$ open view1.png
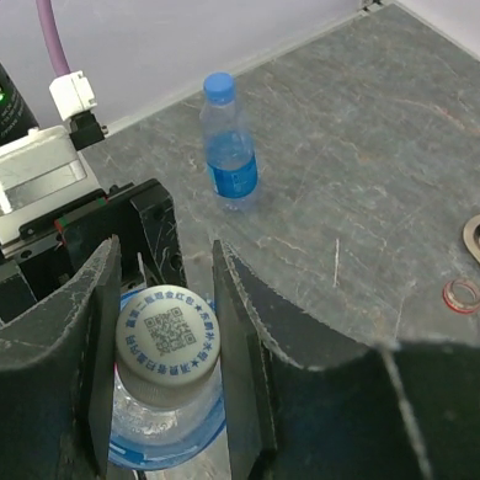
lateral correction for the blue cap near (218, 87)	Right.
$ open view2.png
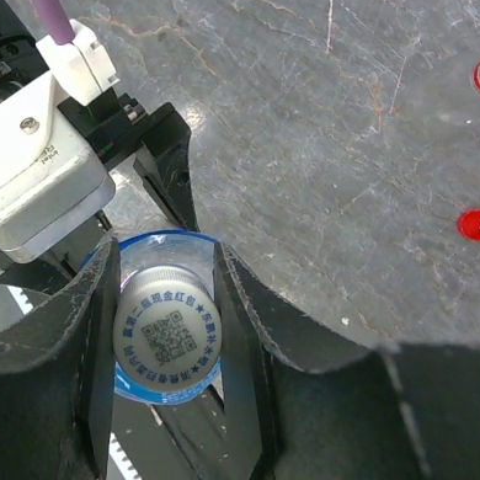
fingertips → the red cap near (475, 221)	43.4 centimetres.
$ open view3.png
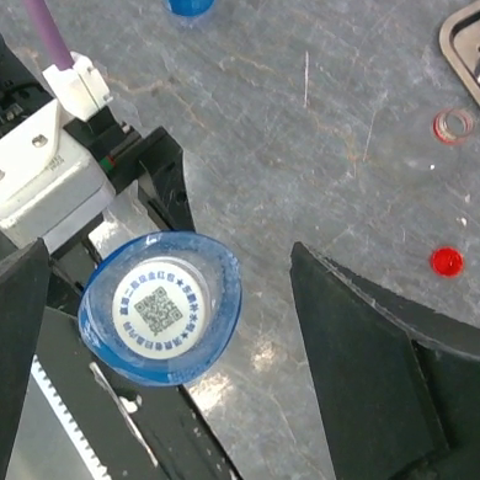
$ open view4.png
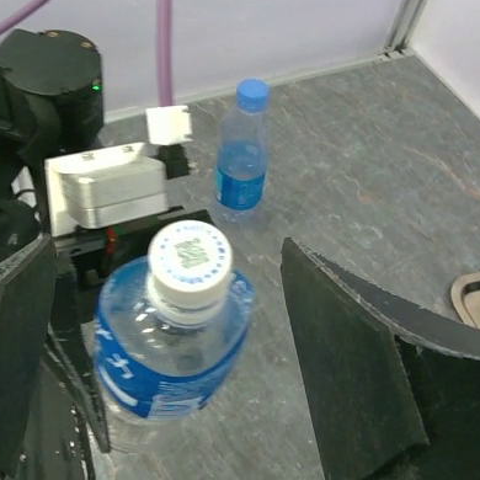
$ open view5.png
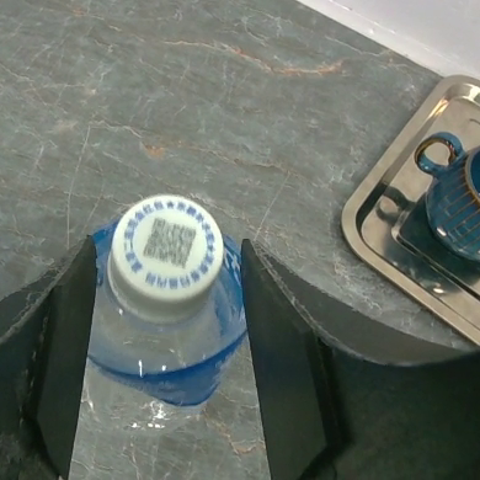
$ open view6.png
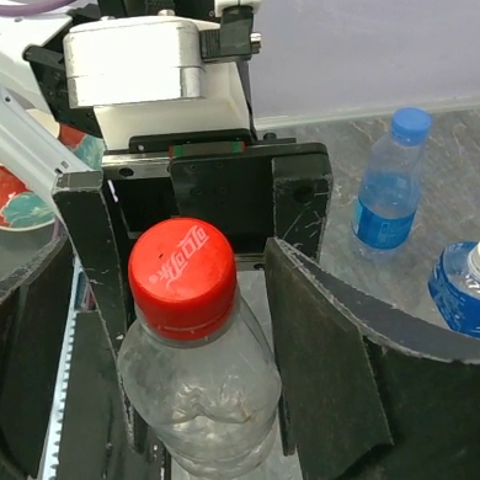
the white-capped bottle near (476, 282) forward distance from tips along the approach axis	10.0 centimetres.
